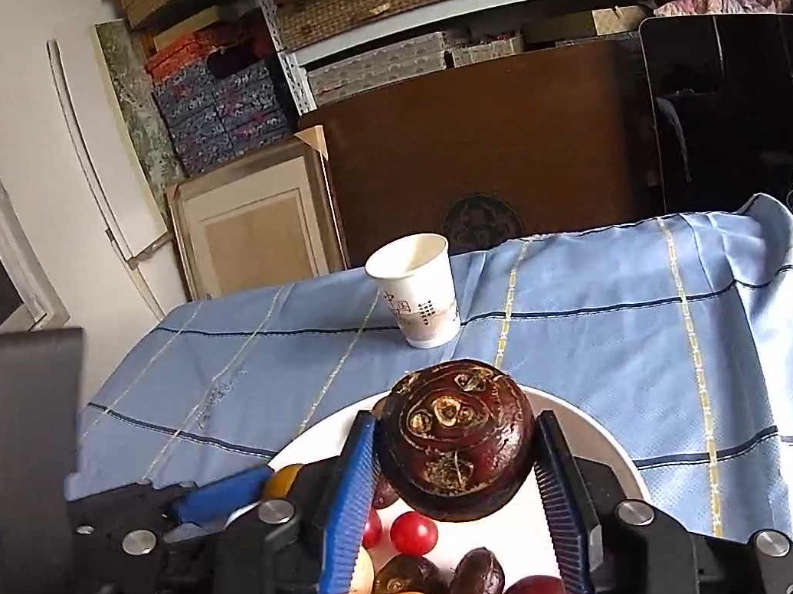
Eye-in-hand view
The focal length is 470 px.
depth of the white paper cup
Answer in a sentence.
Answer: The z-distance from the camera to the white paper cup is 39.9cm.
Quick check: width of the white paper cup? Answer in a sentence.
Answer: The real width of the white paper cup is roughly 5.9cm.
Sanity check: how long is the white paper cup really? Answer in a sentence.
Answer: The span of the white paper cup along its longest direction is 10.2cm.
